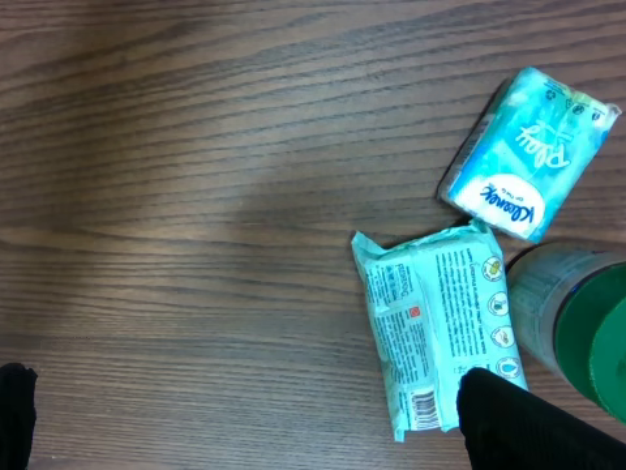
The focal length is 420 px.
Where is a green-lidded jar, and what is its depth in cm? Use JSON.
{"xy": [592, 298], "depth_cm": 17.0}
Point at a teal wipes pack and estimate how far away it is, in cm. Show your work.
Position in the image: (436, 285)
Edge pixels: (374, 338), (508, 309)
Span in pixels = sqrt((508 - 374)^2 + (338 - 309)^2) = 137 px
Physical span: about 7.0 cm
Distance = focal length * physical span / span in pixels = 420 * 7.0 / 137 = 21.5 cm
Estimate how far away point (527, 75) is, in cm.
20.5
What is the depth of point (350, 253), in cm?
25.1
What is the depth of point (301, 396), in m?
0.27
